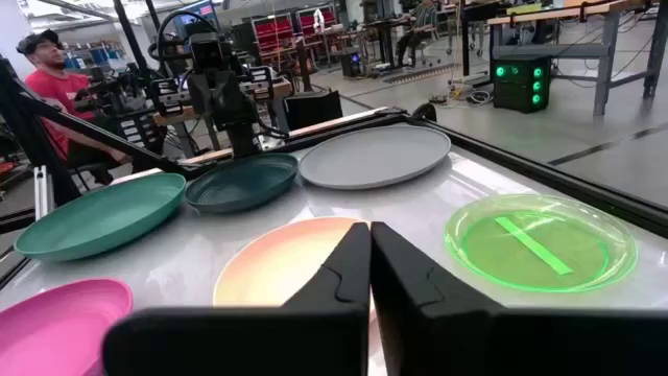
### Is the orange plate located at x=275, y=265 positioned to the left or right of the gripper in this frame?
Left.

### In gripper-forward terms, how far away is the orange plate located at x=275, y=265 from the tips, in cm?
23.2 centimetres.

